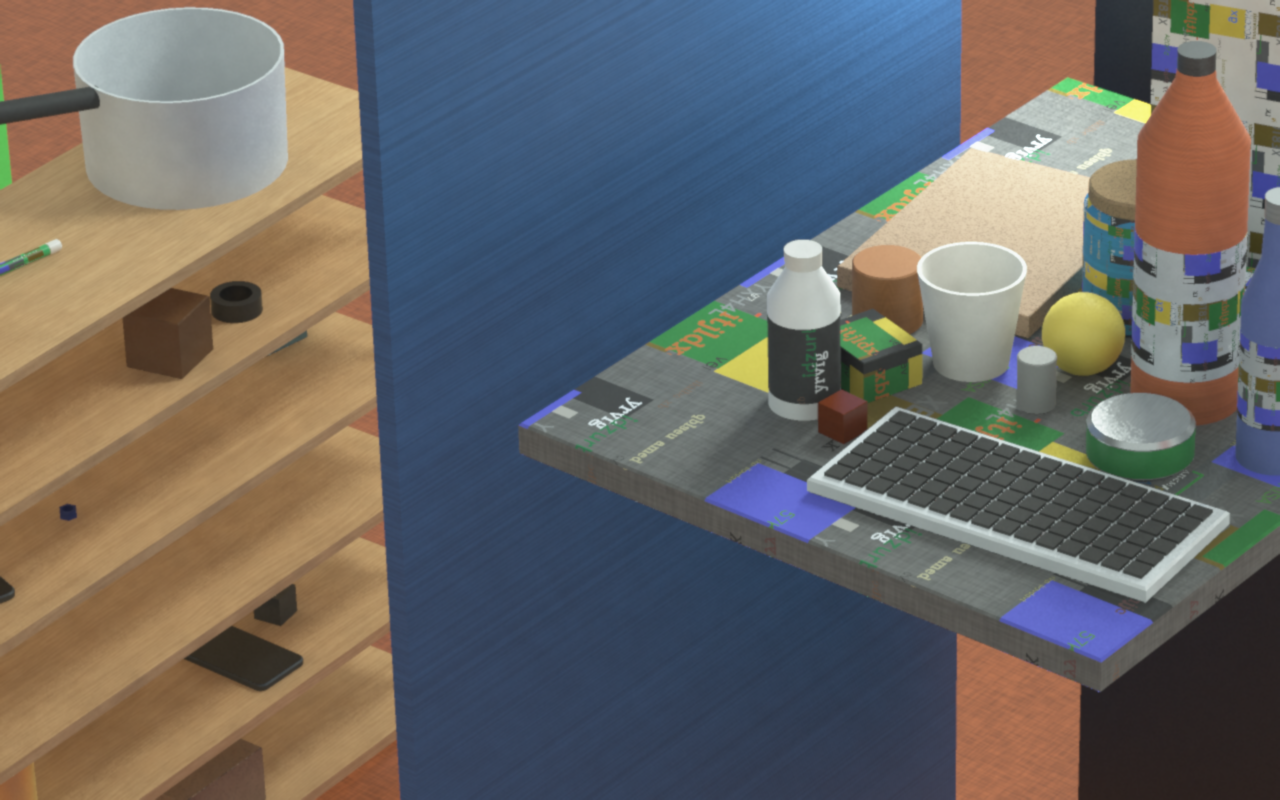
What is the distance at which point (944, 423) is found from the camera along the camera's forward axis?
4.088 meters

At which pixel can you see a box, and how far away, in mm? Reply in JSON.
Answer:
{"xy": [878, 357], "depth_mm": 4130}

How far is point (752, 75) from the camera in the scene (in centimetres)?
446.2

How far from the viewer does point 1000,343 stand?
4.154 metres

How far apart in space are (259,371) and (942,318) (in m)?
1.187

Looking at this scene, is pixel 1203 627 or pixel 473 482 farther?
pixel 1203 627

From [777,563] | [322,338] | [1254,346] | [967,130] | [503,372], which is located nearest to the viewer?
[1254,346]

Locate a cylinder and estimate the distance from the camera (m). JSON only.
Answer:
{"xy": [1036, 379], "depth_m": 4.106}

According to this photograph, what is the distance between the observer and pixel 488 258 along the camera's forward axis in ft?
13.926

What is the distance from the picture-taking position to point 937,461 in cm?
403.3

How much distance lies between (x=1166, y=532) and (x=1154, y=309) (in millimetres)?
213

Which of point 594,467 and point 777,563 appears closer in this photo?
point 594,467

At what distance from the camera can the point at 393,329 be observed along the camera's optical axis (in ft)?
13.694

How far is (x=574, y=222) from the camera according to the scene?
432.4 centimetres

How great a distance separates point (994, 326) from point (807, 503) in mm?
240

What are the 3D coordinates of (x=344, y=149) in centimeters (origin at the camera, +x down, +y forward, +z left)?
(-24.1, 498.5, 28.5)

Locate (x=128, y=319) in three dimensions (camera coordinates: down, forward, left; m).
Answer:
(-0.076, 4.869, 0.481)

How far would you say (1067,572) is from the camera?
3912 mm

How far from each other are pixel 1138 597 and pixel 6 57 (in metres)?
3.092
